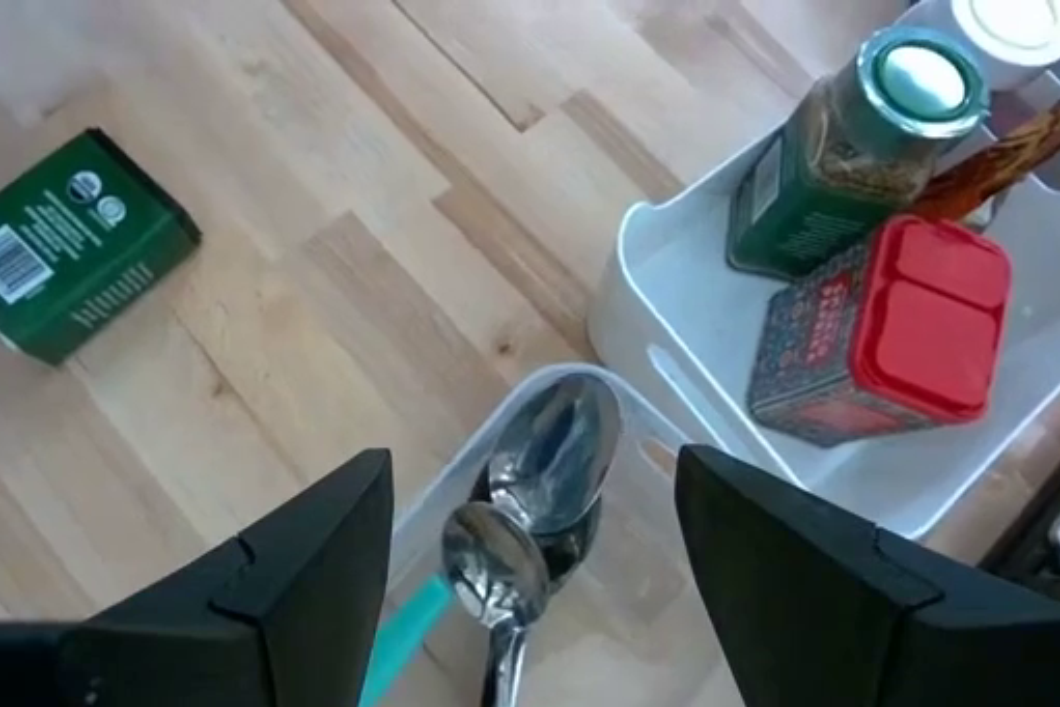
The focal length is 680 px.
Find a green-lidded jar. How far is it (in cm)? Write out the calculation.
Location: (843, 173)
Endpoints: (795, 111), (905, 206)
Span in the image = √((905 - 795)² + (206 - 111)²) = 145 px
Physical span ≈ 5.2 cm
Depth = focal length · physical span / span in the image = 680 · 5.2 / 145 = 24.4 cm
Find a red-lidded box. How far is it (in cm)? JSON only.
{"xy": [878, 349], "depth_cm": 21.4}
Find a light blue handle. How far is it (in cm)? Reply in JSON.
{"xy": [399, 639], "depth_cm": 22.2}
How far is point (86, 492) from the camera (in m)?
0.264
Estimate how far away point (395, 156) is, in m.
0.313
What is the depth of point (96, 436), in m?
0.269
